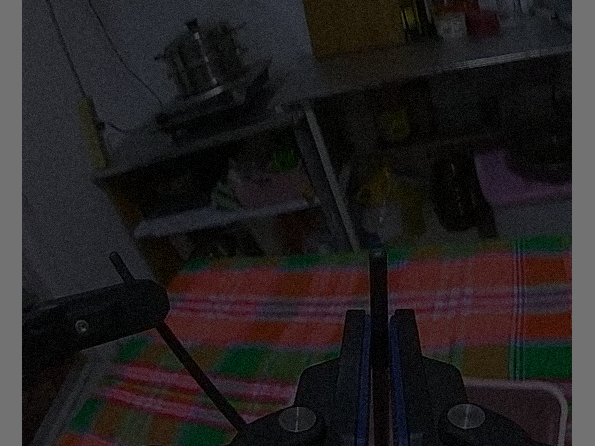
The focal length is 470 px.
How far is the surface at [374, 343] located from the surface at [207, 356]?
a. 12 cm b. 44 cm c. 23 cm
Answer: b
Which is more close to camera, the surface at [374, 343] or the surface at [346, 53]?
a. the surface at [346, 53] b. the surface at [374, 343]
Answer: b
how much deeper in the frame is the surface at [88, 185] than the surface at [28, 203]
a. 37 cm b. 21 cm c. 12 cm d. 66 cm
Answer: b
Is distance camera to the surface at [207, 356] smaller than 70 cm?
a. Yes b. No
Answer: a
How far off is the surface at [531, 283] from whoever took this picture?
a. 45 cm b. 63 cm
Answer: a
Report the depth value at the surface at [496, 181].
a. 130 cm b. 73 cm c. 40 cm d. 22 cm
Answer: a
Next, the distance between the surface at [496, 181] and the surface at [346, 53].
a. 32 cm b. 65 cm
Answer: b
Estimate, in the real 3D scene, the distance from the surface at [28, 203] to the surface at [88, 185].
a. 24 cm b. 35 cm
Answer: a
